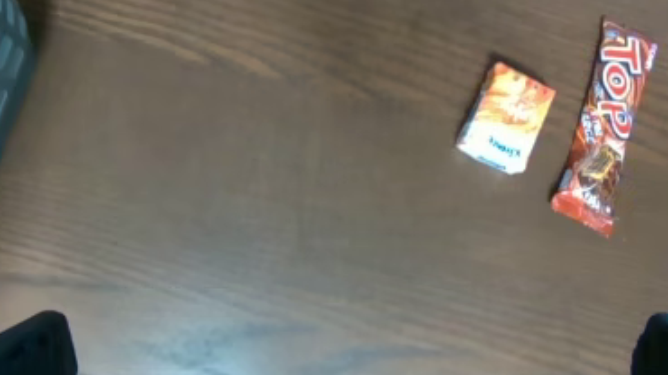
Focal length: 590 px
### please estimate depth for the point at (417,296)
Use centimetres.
approx. 46.4 cm

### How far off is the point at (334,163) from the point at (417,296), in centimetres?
approx. 12.3 cm

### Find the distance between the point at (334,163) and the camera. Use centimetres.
approx. 46.7 cm

